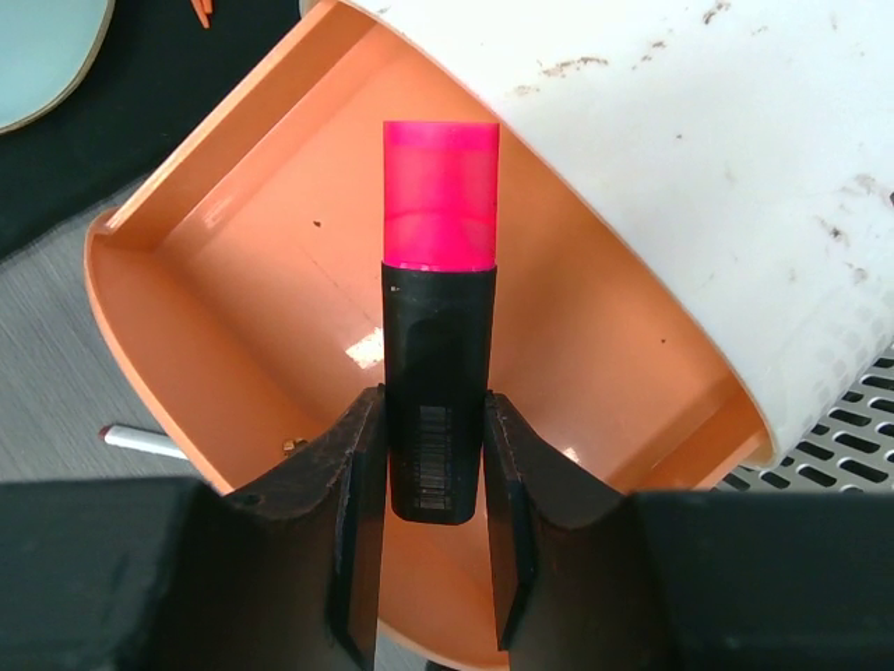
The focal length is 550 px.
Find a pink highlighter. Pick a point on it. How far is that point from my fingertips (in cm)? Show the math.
Where the fingertips would meet: pixel (438, 401), depth ≈ 14.9 cm
Pink highlighter: pixel (439, 266), depth ≈ 11.8 cm
Forward = object depth - fingertip depth = 11.8 - 14.9 = -3.1 cm
Right of the fingertips ≈ 0.1 cm
Down from the fingertips ≈ -3.3 cm
Straight-line distance = sqrt(forward^2 + right^2 + down^2) = sqrt((-3.1)^2 + 0.1^2 + (-3.3)^2) = 4.5 cm
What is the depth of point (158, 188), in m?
0.166
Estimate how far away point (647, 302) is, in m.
0.189
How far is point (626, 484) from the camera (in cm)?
19.7
